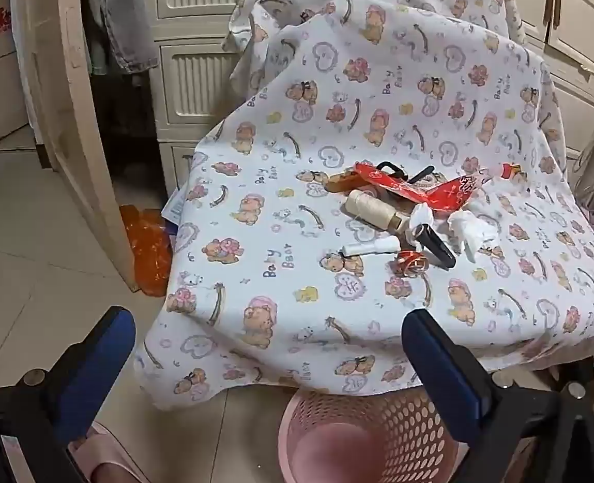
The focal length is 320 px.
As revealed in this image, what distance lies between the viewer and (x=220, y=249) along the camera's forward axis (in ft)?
0.852

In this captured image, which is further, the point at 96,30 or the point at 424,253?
the point at 96,30

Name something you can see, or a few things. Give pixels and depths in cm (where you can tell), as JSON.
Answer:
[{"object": "cream thread spool", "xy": [374, 209]}, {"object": "white tube", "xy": [371, 245], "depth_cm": 26.9}, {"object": "bear-print cloth", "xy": [371, 121], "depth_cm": 37.1}, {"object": "wooden door", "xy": [61, 54], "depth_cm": 33.2}, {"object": "empty pink mesh basket", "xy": [371, 447]}]

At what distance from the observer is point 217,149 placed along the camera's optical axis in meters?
0.373

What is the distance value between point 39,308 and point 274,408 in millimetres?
638

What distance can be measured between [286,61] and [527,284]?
0.353 meters

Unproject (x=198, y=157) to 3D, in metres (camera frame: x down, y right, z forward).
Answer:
(-0.100, -0.117, 0.357)

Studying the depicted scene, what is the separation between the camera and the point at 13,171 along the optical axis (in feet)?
3.447

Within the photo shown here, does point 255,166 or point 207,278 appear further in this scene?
point 255,166

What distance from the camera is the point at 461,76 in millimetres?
325

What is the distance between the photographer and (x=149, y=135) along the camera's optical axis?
101.0cm

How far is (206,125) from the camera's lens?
2.170ft

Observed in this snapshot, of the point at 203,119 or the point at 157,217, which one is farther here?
the point at 157,217

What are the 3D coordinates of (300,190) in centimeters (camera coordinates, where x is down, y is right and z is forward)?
(-5.3, 0.4, 33.3)

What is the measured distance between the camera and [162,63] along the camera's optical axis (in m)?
0.553

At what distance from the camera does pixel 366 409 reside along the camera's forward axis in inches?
19.52

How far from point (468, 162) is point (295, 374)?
358 mm

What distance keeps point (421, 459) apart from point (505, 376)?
0.441 m
